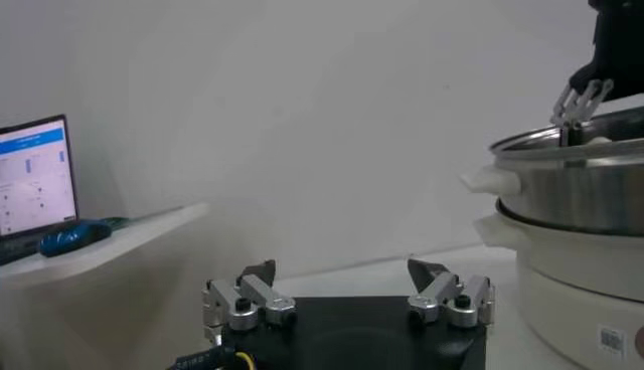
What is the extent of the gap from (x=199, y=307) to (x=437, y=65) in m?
0.766

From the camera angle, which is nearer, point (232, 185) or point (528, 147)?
point (528, 147)

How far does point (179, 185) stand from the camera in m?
0.764

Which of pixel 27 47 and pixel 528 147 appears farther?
pixel 27 47

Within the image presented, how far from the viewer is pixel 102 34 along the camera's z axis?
0.740 meters

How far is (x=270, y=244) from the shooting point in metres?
0.751

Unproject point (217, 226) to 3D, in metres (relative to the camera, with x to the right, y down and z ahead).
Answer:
(-0.249, 0.089, 0.765)

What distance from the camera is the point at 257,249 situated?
758 millimetres

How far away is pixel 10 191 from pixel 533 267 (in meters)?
0.978

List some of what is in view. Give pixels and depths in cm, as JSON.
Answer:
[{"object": "laptop screen", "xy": [35, 175], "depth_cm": 70.8}]

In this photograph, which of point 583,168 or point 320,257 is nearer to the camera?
point 583,168

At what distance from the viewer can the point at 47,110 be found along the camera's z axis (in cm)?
79.1

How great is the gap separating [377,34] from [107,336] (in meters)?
0.999

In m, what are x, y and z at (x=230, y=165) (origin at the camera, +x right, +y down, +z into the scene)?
(-0.210, -0.051, 0.736)

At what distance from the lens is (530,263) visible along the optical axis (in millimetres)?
343

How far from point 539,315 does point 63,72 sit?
1.026 metres

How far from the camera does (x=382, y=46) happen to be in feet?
2.136

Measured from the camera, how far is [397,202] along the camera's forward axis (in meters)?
0.692
